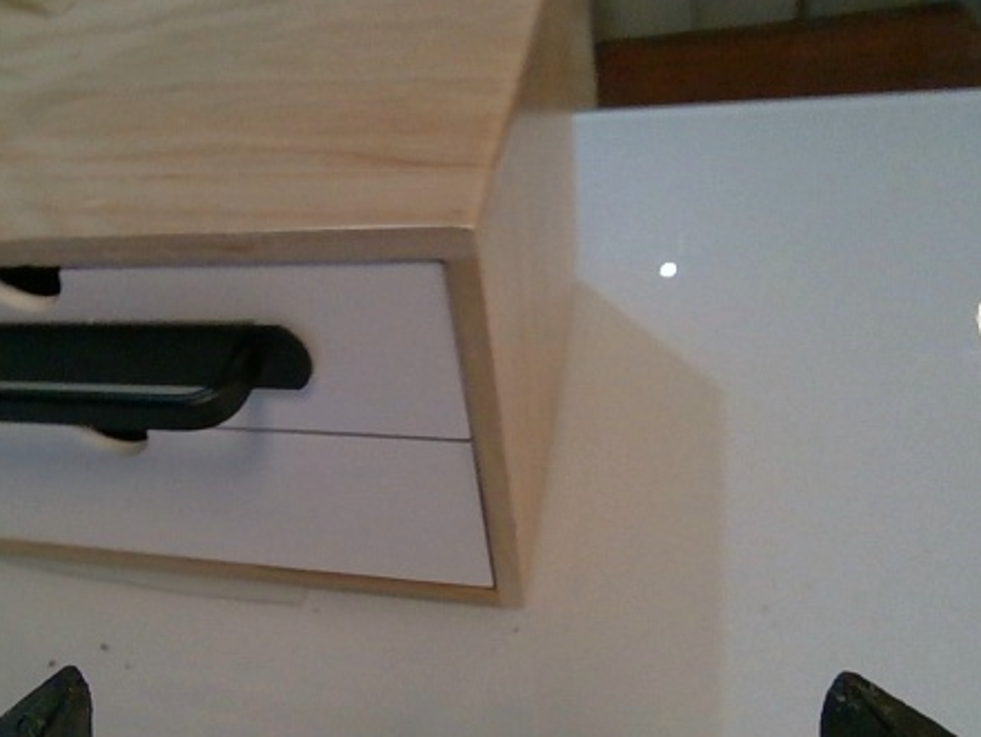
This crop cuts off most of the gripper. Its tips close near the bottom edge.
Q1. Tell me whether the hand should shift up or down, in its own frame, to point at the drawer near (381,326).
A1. down

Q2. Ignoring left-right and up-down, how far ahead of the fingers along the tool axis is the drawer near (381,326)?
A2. ~8.3 inches

